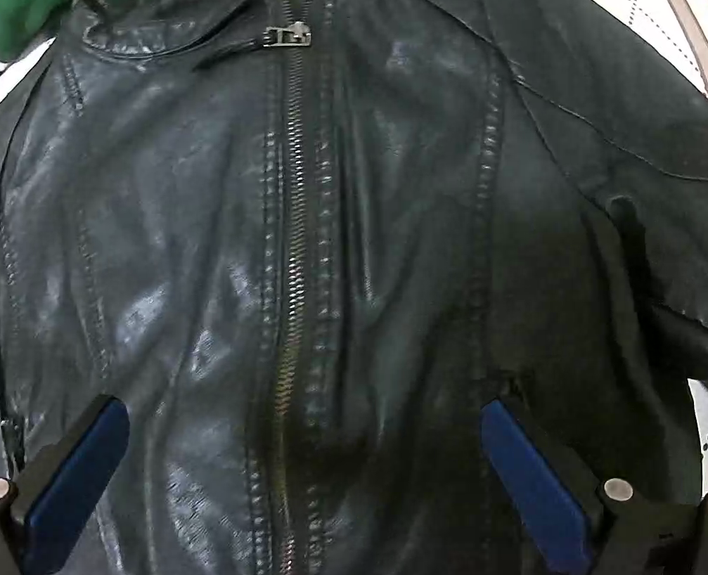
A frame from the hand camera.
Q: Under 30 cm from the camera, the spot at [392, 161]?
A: yep
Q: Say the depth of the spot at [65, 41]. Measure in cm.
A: 20.8 cm.
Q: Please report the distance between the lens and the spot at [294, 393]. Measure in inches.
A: Roughly 6.8 in from the viewpoint.
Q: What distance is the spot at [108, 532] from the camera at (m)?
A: I'd estimate 0.173 m.
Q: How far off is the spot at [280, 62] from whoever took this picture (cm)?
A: Maybe 19.2 cm.
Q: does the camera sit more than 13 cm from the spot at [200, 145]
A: yep
